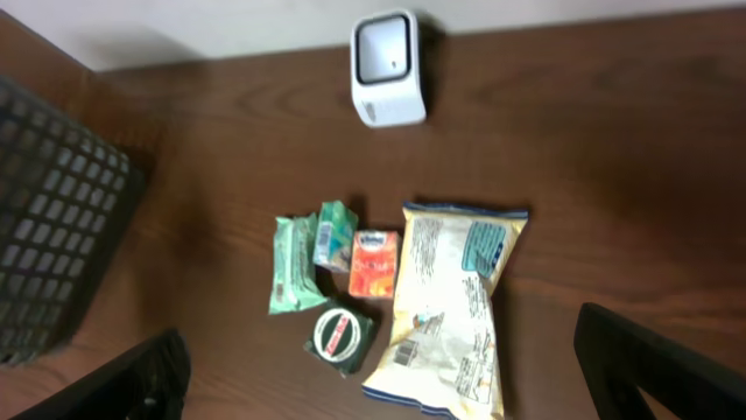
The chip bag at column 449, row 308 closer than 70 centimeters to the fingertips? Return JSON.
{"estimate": true}
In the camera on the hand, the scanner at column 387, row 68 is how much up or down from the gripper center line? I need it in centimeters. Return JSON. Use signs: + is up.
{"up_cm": 4}
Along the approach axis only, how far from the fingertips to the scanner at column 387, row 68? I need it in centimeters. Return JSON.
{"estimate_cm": 42}
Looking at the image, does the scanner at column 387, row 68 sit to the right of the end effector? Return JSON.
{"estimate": true}
